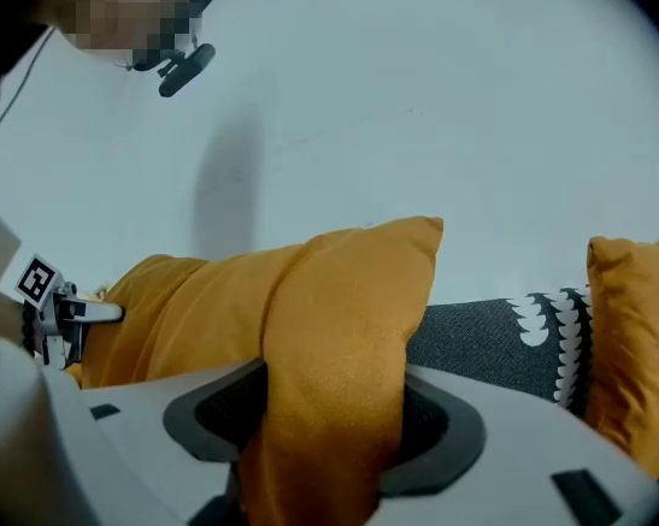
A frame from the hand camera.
Input: Which is further into the scene, the spot at x=343, y=166 or the spot at x=181, y=240?
Output: The spot at x=181, y=240 is farther.
Input: Tell me the distance from the viewpoint to the spot at x=270, y=158.
Output: Its depth is about 0.300 metres.
Input: Quick sanity check: the spot at x=471, y=191 more than 0.09 metres out from the camera?
Output: yes
Input: Please tell me the depth of the spot at x=334, y=210 as seen from the camera.
Output: Estimated at 0.273 metres.
Input: Camera-to-spot at x=163, y=213 range?
Output: It's 0.445 metres away.
